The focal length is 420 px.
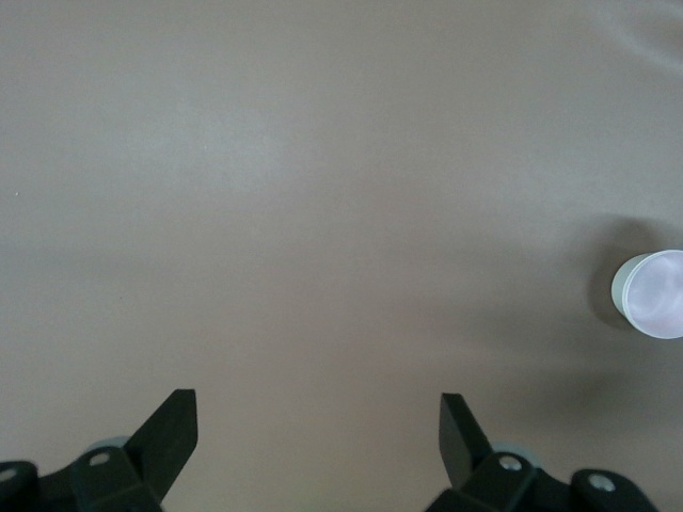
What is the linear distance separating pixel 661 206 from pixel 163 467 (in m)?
0.679

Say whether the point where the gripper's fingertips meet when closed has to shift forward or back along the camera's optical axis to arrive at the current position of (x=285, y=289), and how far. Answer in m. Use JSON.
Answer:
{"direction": "forward", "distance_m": 0.433}

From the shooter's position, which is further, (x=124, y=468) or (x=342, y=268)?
(x=342, y=268)

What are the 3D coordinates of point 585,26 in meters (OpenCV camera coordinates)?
(0.317, -0.309, 0.540)

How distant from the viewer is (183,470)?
2.105 feet

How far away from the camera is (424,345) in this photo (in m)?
0.603

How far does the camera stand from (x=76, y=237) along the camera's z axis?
59.5cm

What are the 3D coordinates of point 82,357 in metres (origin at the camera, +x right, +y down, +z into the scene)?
(-0.396, 0.147, 0.620)

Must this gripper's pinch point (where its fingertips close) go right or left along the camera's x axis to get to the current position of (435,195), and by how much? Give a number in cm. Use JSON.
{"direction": "right", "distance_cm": 13.7}

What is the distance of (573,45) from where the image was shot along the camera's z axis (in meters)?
0.543

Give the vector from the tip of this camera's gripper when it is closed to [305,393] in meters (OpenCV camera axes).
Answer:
(-0.048, 0.136, 0.453)

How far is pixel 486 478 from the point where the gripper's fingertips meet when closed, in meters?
0.080

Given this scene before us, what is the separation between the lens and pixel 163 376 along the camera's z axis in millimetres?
620

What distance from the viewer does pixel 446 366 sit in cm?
60.6

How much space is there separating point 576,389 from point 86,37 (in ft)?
2.795

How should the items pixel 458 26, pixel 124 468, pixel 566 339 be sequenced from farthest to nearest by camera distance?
pixel 566 339
pixel 458 26
pixel 124 468

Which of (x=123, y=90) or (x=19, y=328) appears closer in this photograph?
(x=123, y=90)

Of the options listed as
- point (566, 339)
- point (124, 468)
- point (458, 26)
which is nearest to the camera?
point (124, 468)

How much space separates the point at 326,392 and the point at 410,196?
1.022 ft

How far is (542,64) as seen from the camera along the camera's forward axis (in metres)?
0.547

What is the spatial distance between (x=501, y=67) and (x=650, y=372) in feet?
1.601

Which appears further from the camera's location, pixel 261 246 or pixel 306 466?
pixel 306 466

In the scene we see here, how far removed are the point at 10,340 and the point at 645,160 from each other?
0.954m

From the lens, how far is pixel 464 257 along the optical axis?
0.585 m

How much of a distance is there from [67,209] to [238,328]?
0.298 meters

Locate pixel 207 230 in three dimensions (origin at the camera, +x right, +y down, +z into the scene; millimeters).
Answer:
(-196, -42, 589)

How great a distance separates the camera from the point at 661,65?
54.4cm
